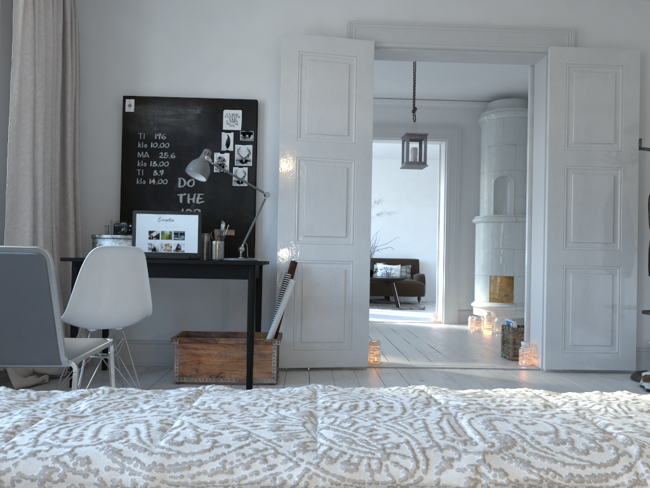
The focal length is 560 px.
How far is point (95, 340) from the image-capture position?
6.80ft

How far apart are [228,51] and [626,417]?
3.97 metres

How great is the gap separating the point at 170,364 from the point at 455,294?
4.15 m

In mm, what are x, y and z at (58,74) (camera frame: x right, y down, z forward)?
(-1723, -1159, 3633)

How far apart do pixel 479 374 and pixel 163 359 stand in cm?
223

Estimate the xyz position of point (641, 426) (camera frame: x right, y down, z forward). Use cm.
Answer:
(33, 18, 58)

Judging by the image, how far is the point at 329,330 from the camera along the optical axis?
13.0 feet

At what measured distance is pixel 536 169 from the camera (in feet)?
14.1

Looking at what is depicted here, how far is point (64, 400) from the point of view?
66 cm

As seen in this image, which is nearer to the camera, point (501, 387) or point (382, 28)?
point (501, 387)

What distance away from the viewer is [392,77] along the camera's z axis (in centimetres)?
626

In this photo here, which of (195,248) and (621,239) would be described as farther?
(621,239)

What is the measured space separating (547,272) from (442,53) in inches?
69.8

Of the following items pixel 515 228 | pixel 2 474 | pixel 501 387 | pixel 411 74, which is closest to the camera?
pixel 2 474

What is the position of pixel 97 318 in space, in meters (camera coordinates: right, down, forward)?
(-1.11, 0.31, 2.76)

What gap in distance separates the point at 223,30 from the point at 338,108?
3.36 feet

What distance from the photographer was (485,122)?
684 cm

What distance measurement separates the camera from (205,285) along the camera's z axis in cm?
405

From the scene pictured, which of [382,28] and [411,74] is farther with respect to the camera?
[411,74]

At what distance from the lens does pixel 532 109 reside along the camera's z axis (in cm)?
441

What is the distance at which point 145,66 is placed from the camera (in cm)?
405

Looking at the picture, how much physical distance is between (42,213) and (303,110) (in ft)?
5.92

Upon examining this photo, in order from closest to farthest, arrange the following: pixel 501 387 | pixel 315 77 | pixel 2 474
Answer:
pixel 2 474 → pixel 501 387 → pixel 315 77
